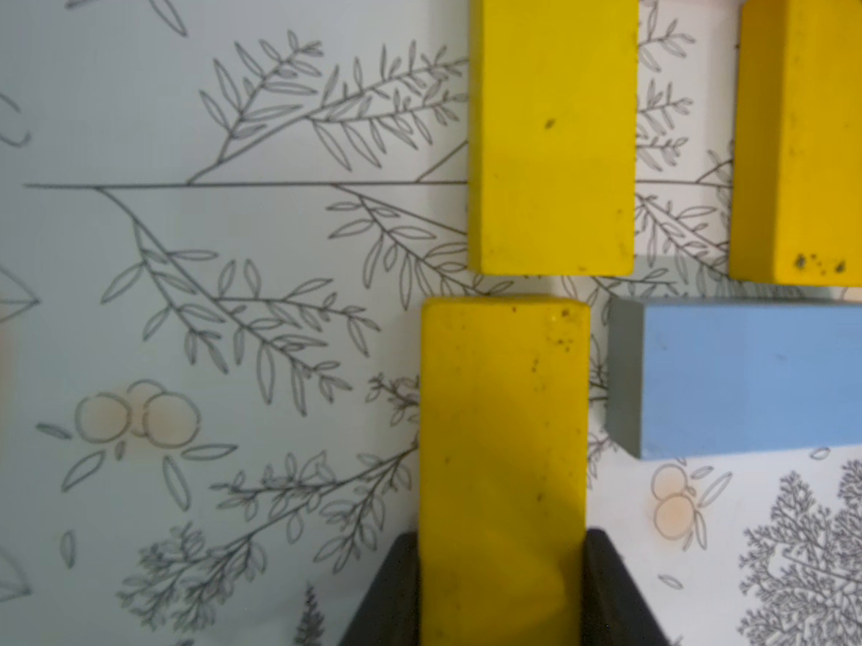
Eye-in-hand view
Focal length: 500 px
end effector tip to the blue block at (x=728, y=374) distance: 6 cm.
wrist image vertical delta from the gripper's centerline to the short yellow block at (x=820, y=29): Up by 8 cm.
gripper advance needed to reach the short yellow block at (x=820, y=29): 5 cm.
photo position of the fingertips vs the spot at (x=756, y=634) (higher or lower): Higher.
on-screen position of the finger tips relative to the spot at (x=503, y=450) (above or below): Below.
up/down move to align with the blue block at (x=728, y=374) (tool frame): Up by 3 cm.
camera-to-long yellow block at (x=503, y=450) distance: 8 cm.
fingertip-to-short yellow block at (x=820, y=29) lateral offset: Right by 7 cm.
